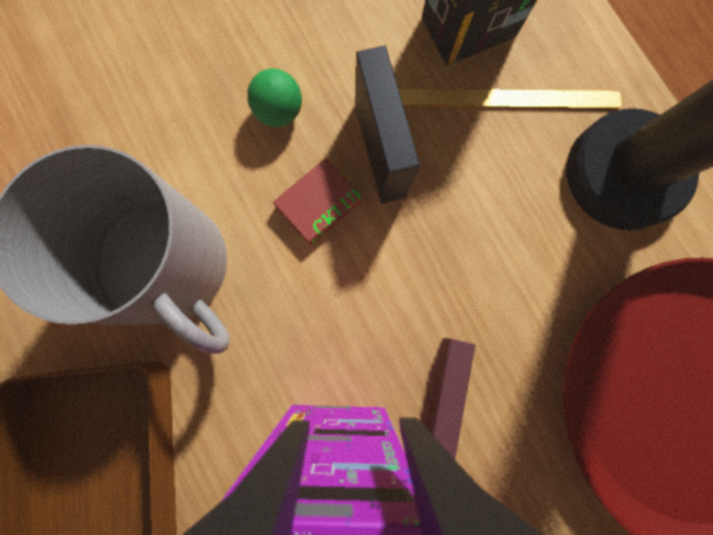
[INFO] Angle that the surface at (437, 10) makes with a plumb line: 0°
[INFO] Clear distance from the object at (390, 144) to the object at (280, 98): 39 mm
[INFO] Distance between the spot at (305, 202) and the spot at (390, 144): 79 mm
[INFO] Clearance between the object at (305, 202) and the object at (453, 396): 115 mm
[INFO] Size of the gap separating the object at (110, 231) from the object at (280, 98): 78 mm
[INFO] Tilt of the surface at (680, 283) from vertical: 63°
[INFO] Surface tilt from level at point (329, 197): 0°
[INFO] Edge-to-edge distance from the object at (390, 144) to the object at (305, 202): 14 mm
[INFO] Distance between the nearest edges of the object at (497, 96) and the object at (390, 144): 9 mm
